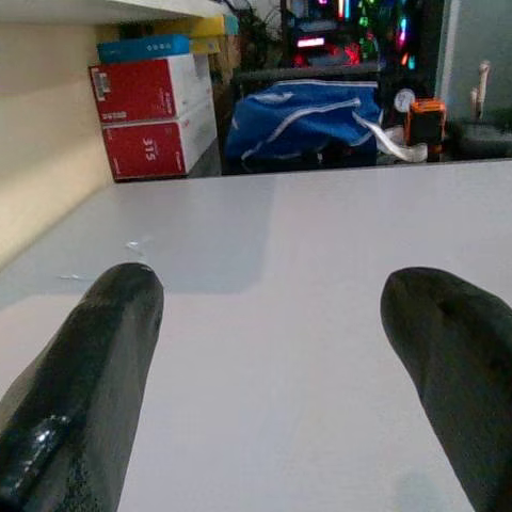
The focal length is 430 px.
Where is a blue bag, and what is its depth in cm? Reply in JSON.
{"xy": [290, 120], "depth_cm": 75.1}
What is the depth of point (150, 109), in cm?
75.6
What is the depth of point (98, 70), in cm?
74.2
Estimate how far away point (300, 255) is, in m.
0.457
